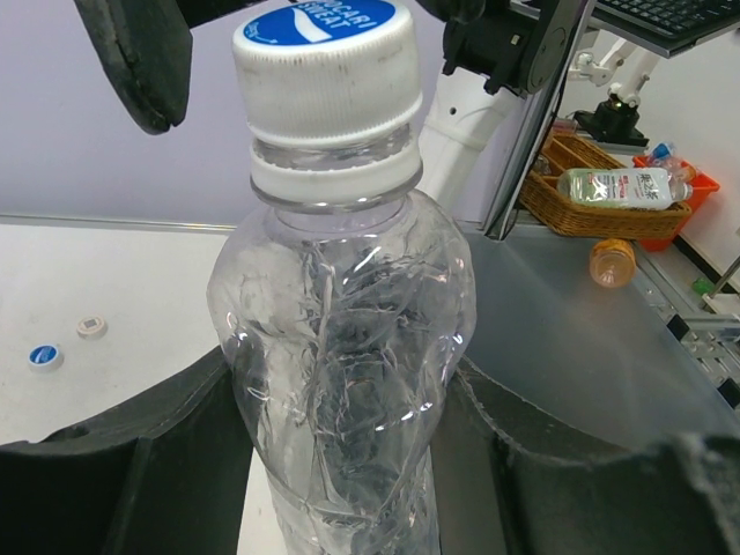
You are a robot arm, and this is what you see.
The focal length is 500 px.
Distance to the surface at (160, 326) exceeds distance to the surface at (272, 49) by how much?
51.7 centimetres
Depth of the surface at (94, 184) from the viewer?
73.9 centimetres
What's the distance to the surface at (602, 354) from the camera position?
68.9 centimetres
What's the camera depth reading for the surface at (209, 170)?
75.6 centimetres
Could you figure out which of the surface at (694, 254) and the surface at (584, 261) is farther away?
the surface at (694, 254)
Checking: how far is the surface at (694, 254) from the surface at (584, 261)?
193.9 centimetres
